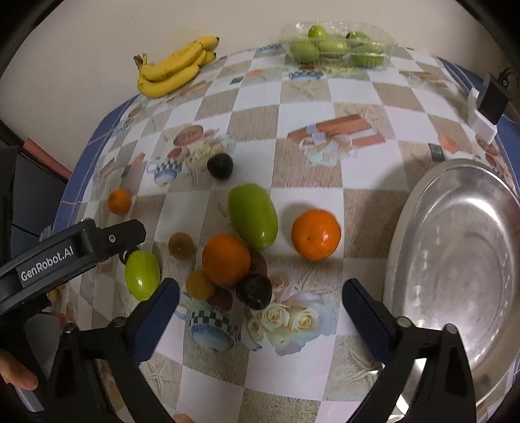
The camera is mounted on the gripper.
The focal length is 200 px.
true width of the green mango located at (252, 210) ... 35 millimetres
